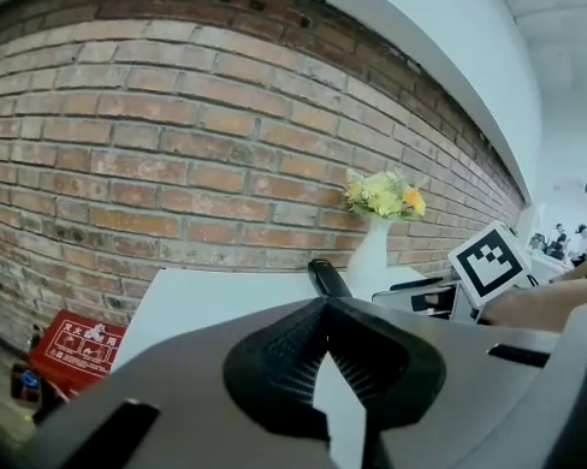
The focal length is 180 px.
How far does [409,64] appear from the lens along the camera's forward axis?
1.108ft

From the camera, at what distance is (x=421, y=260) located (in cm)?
65.6

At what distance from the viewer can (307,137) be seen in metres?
0.369

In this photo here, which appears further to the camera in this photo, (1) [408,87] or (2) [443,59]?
(1) [408,87]

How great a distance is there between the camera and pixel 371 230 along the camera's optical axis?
0.417 m

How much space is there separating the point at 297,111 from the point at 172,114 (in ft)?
0.843

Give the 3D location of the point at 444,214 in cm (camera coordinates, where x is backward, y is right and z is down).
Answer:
(-61.1, 64.0, -7.0)

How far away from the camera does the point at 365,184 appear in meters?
0.366

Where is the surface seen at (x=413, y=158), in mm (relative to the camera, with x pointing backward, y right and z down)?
(-466, 378, -240)

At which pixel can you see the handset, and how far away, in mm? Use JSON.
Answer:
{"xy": [325, 277], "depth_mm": 421}

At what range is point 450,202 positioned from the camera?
60.0 cm

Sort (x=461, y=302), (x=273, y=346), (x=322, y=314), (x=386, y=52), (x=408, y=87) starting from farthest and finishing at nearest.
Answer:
(x=408, y=87) > (x=386, y=52) > (x=461, y=302) > (x=322, y=314) > (x=273, y=346)

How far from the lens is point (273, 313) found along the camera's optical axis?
3.81 inches

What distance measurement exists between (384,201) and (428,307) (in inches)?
9.75

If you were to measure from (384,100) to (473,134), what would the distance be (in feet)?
2.001

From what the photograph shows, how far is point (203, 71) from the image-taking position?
10.35 inches

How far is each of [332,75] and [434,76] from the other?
1.173ft

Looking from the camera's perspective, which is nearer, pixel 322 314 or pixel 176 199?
pixel 322 314
